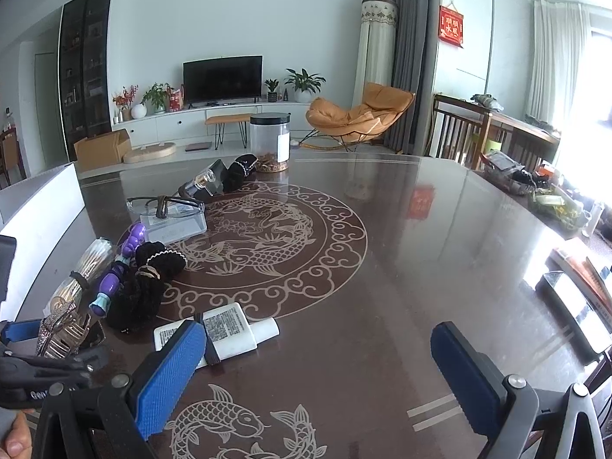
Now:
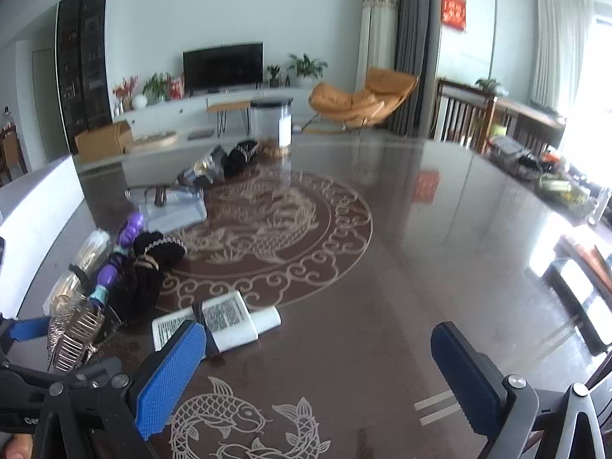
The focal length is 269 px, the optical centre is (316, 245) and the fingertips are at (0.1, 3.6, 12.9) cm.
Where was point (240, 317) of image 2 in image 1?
[240, 327]
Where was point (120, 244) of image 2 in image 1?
[122, 254]
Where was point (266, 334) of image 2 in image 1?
[265, 344]
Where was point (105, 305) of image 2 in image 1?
[107, 313]
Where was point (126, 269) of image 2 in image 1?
[128, 279]
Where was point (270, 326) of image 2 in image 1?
[268, 336]
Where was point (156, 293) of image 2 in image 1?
[157, 302]
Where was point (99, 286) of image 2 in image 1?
[101, 294]
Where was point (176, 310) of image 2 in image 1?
[177, 319]
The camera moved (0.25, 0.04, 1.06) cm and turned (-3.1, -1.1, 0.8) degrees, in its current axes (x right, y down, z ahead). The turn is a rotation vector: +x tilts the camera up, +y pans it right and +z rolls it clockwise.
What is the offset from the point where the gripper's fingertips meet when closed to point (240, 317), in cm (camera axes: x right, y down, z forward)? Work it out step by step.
Same point in image 1: (240, 327)
Lens distortion: small
Corrected for the turn = (240, 327) rotated by (3.1, 1.1, -0.8) degrees = (248, 312)
Shift in x = 248 - 240 = 8 px, too small to triangulate
Depth by eye: about 20.1 cm
Right of the camera: about -6.0 cm
Down from the camera: about 5.7 cm
From the fingertips = (right, down, depth) - fingertips = (-6.0, 5.7, 20.1) - (0.1, 3.6, 12.9) = (-6.1, 2.1, 7.2) cm
Is that point where the fingertips would close? no
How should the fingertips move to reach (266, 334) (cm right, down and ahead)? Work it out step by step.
Same point in image 1: (265, 344)
Lens distortion: small
Corrected for the turn = (265, 344) rotated by (3.1, 1.1, -0.8) degrees = (272, 328)
Shift in x = 272 - 266 = 6 px, too small to triangulate
Depth by eye: about 21.1 cm
Right of the camera: about -4.1 cm
Down from the camera: about 7.4 cm
From the fingertips = (right, down, depth) - fingertips = (-4.1, 7.4, 21.1) - (0.1, 3.6, 12.9) = (-4.2, 3.8, 8.2) cm
Is that point where the fingertips would close? no
